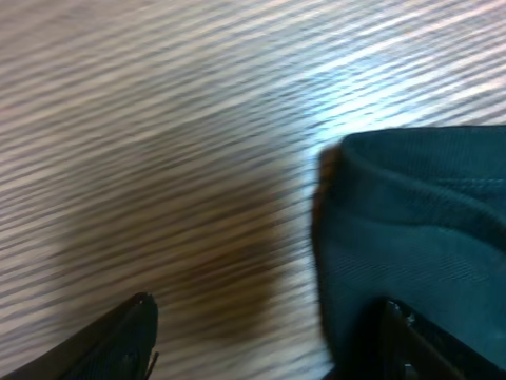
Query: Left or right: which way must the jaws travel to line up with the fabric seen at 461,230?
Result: Right
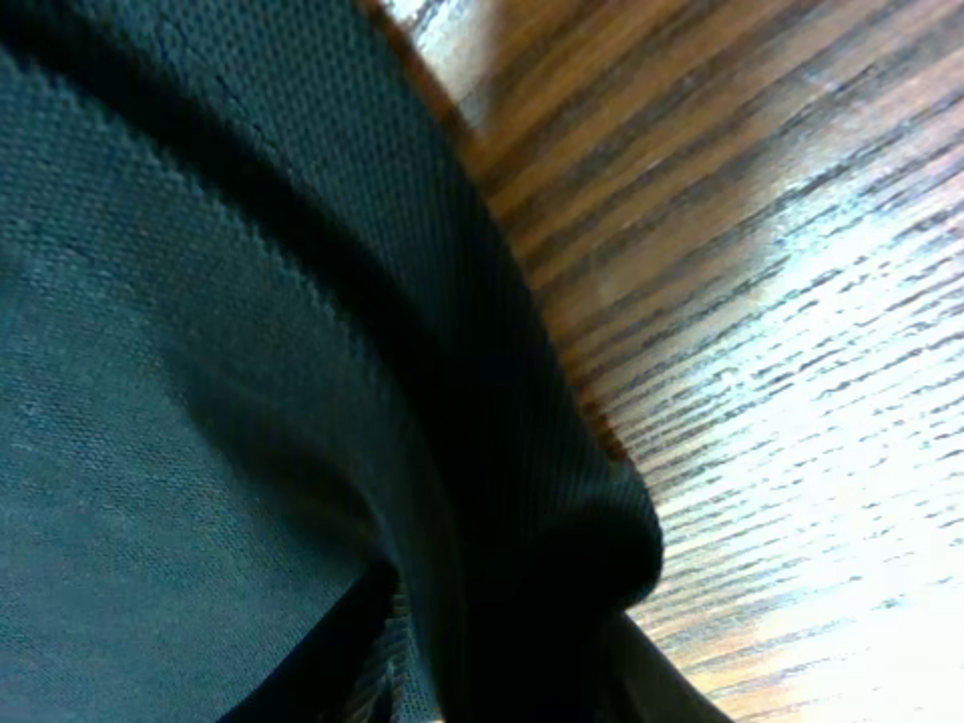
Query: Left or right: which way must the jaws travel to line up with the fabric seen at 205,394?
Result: Left
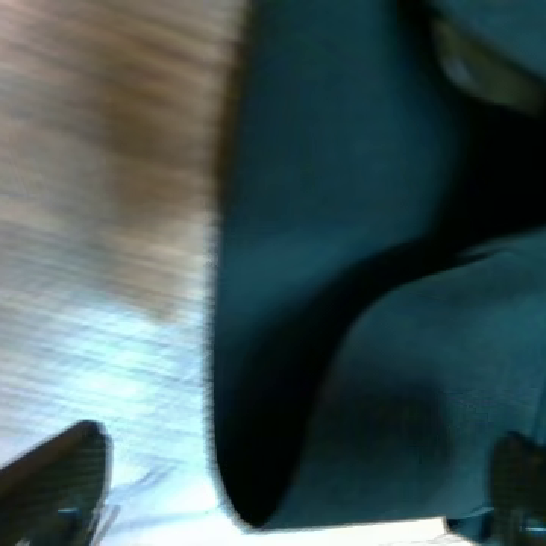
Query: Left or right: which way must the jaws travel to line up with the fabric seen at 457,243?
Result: Right
